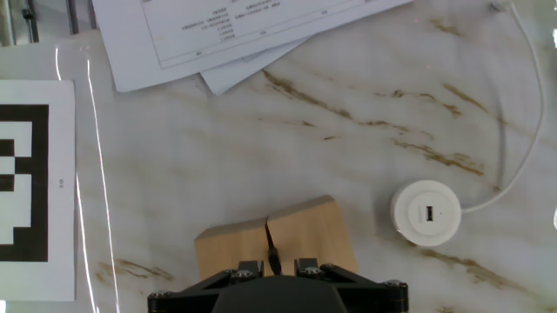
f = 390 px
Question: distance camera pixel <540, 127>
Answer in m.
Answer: That's 0.371m.

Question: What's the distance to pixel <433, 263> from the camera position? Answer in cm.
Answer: Approximately 37.3cm.

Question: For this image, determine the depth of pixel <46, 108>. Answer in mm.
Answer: About 379mm from the camera.

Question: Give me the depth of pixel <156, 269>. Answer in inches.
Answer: I'd say 14.8in.

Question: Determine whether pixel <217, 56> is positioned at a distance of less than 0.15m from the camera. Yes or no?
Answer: no

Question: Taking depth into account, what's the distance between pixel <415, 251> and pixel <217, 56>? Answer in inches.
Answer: About 10.4in apart.

